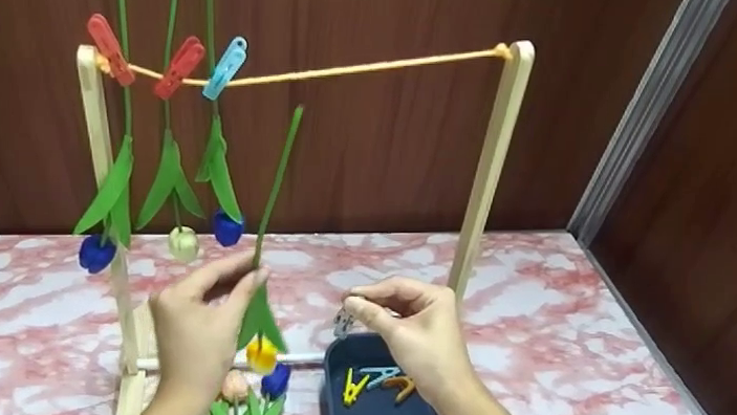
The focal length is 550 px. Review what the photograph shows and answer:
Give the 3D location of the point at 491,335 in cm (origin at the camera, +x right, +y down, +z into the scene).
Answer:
(18.2, 19.5, 86.6)

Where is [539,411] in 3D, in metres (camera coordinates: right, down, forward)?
(0.226, 0.275, 0.771)

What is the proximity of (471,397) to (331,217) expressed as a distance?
57.9cm

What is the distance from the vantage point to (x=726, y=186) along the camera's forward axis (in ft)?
2.801

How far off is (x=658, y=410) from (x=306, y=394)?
0.478 meters

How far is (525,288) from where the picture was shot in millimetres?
957

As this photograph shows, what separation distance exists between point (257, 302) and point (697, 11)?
75.9cm

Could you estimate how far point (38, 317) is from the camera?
0.743m

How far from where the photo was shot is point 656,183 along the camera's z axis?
0.981m

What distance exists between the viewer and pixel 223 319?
1.440ft

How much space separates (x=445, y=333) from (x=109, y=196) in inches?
12.95

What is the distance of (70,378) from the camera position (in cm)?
67.7

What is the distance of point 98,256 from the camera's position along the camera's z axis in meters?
0.506

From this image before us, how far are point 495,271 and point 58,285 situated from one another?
72.1 centimetres

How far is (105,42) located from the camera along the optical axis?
422mm

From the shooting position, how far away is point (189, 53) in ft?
1.480

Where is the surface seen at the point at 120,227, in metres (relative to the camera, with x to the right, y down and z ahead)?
(-0.242, 0.019, 0.509)
